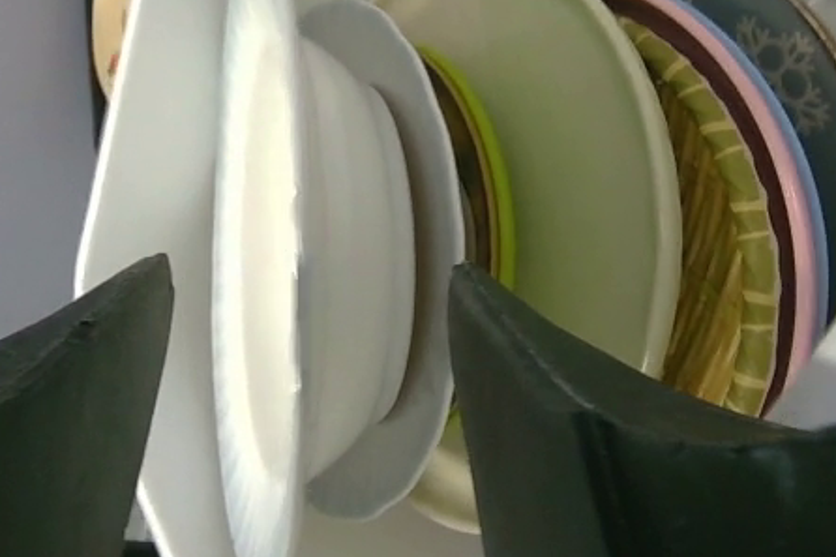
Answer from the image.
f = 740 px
[request] In the direction the gripper is pointing, how far off is the plate located at (561, 81)?
[reply] Along the tool axis, the plate located at (561, 81) sits beyond the tool tip by 3 in.
[request] Follow the gripper's pointing line: does it get within 2 in of the plate located at (561, 81)? Answer yes or no.
[reply] No.
